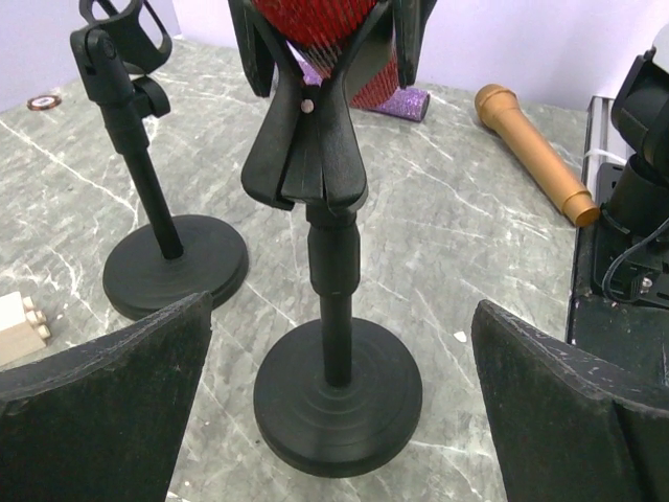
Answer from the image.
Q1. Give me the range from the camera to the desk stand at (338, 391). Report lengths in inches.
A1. Approximately 11.2 inches

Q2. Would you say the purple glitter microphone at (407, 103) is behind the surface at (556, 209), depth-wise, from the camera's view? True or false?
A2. True

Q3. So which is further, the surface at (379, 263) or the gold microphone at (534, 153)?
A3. The gold microphone at (534, 153)

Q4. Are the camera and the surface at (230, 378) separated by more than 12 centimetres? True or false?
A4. True

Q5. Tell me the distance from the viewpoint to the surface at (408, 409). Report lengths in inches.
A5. Approximately 11.0 inches

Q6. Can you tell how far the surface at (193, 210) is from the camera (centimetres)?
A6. Approximately 44.7 centimetres

